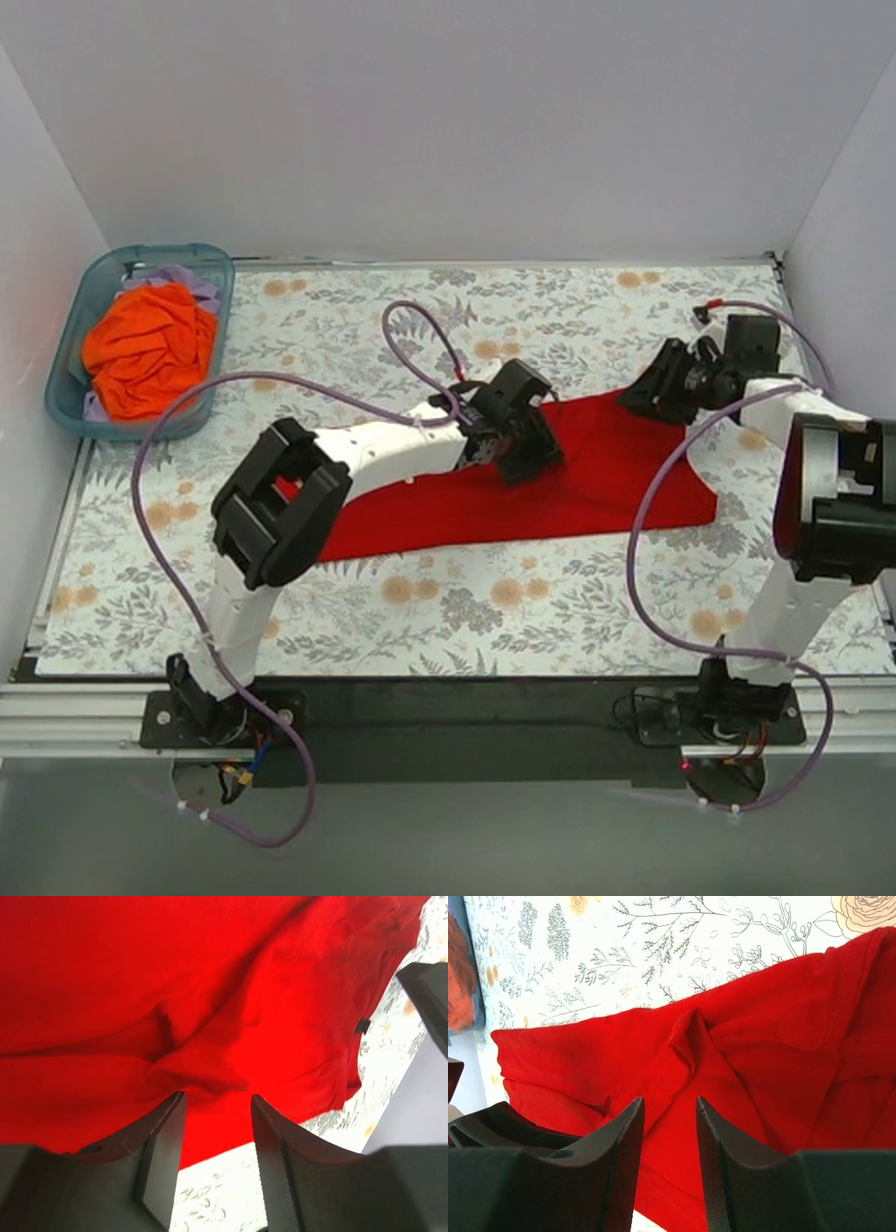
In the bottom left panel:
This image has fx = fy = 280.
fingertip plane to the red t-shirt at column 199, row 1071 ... 2 centimetres
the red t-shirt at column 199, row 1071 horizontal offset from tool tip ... 1 centimetre to the left
